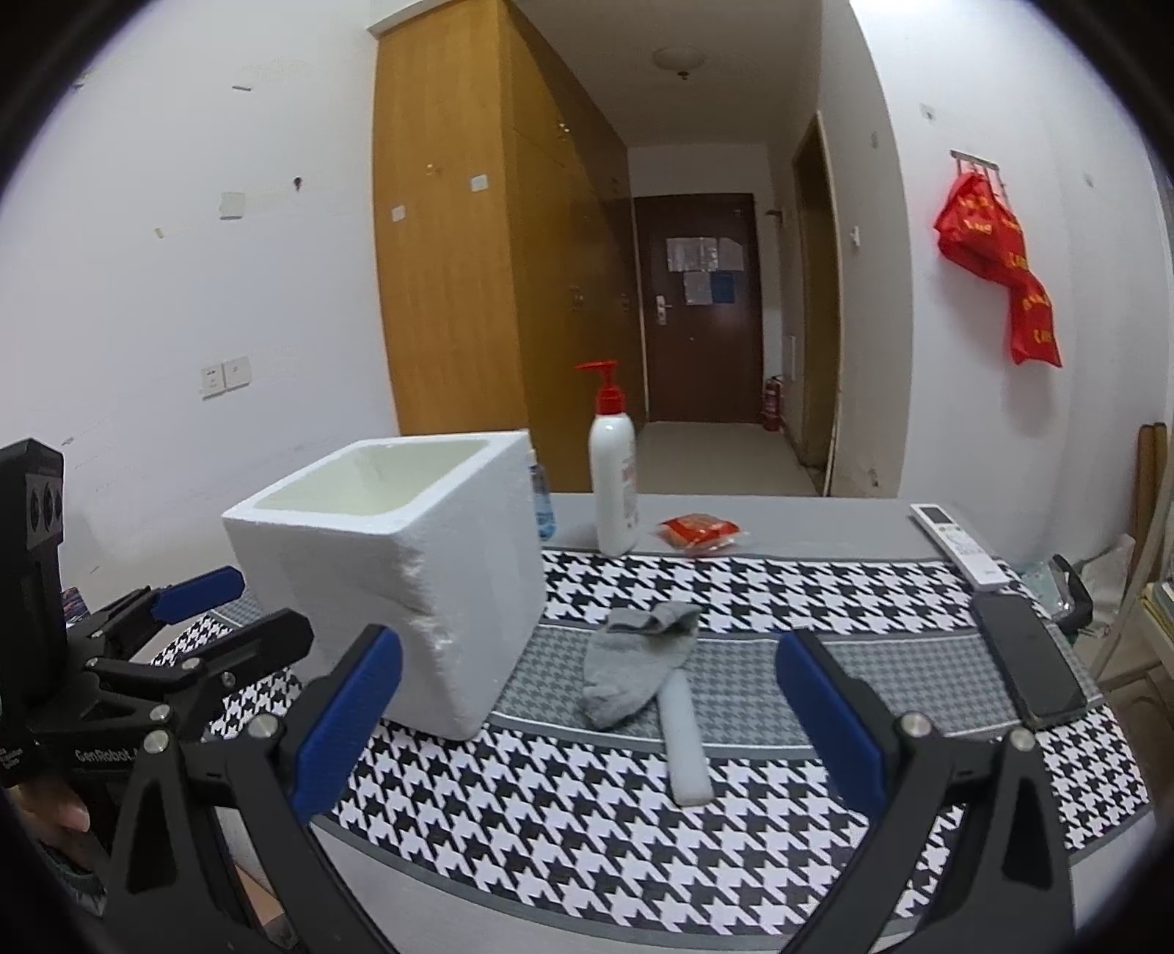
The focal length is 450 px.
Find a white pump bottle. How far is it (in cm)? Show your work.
Position in the image: (613, 485)
Opposite edges: (589, 460), (635, 455)
Size in pixels = sqrt((635 - 589)**2 + (460 - 455)**2) = 46 px
Actual size ~ 4.7 cm
Distance = focal length * actual size / size in pixels = 450 * 4.7 / 46 = 46.0 cm
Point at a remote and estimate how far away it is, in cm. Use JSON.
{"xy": [958, 545], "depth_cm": 36.8}
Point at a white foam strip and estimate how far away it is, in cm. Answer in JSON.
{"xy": [687, 742], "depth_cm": 24.2}
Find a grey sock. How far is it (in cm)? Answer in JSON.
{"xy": [635, 665], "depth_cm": 30.8}
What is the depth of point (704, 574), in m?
0.427
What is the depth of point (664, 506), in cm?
58.1
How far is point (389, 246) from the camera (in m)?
1.419
